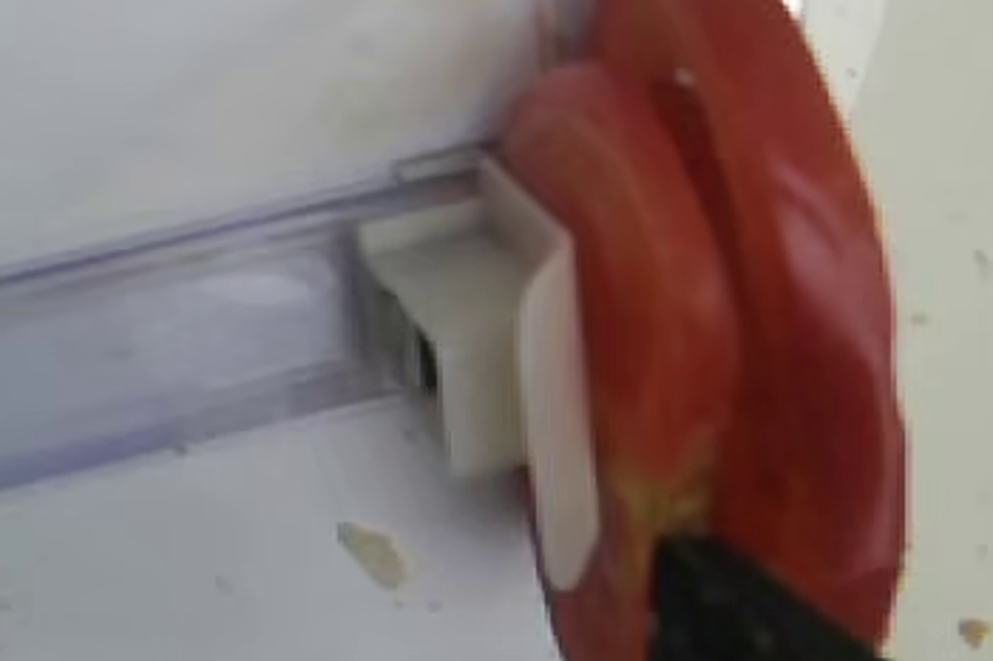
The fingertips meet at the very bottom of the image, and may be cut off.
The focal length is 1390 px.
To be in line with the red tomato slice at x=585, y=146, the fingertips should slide 3.0 cm to the right.
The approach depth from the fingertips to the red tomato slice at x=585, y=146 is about 4.7 cm.
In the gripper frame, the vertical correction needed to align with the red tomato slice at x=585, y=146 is 3.2 cm up.
